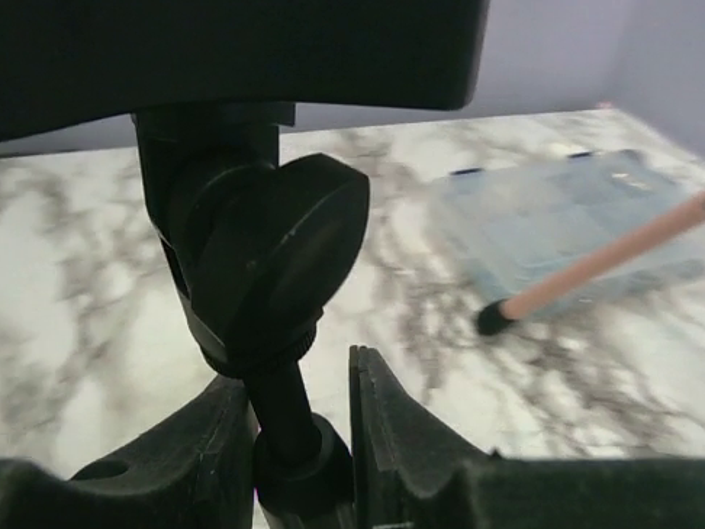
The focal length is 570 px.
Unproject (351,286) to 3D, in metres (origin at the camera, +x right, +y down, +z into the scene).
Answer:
(-0.001, 0.016, 0.413)

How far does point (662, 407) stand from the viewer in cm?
34.2

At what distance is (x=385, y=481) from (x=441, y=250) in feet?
1.30

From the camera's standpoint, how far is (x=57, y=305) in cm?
37.8

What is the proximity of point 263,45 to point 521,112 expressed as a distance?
0.74 meters

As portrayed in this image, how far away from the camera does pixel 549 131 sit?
2.153 ft

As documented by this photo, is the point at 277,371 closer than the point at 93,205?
Yes

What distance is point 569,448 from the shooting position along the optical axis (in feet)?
1.03

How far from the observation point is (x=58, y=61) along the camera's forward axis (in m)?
0.06

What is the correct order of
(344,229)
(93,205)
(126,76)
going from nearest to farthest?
(126,76)
(344,229)
(93,205)

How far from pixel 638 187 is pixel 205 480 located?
1.597 ft

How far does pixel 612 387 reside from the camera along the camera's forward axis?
35.2 cm

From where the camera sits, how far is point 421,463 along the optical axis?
0.241 ft

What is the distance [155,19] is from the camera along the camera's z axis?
0.210ft

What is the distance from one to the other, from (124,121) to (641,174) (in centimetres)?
50.6

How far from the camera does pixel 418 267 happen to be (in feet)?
1.43

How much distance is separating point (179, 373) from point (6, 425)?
0.10 m

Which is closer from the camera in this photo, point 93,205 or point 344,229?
point 344,229

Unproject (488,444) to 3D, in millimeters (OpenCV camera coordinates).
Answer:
(75, 100, 313)

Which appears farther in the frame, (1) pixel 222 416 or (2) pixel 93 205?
(2) pixel 93 205

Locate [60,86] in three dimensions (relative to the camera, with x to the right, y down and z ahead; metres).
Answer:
(-0.033, -0.020, 0.064)

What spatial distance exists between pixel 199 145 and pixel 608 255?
0.906ft

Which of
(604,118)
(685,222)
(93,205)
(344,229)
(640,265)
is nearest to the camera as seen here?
(344,229)
